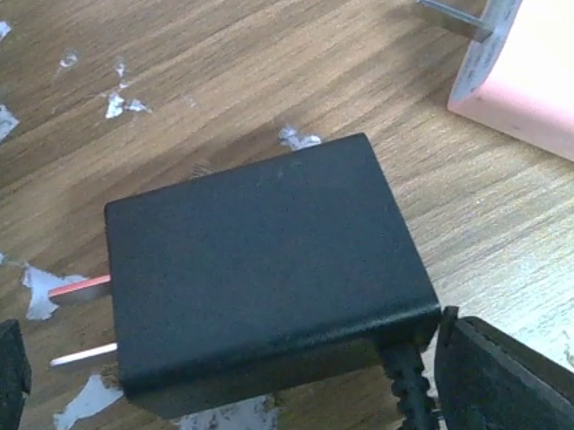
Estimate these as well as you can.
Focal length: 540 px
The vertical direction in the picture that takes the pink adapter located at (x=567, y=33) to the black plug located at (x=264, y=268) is down.
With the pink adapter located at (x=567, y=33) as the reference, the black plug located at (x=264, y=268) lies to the left in the picture.
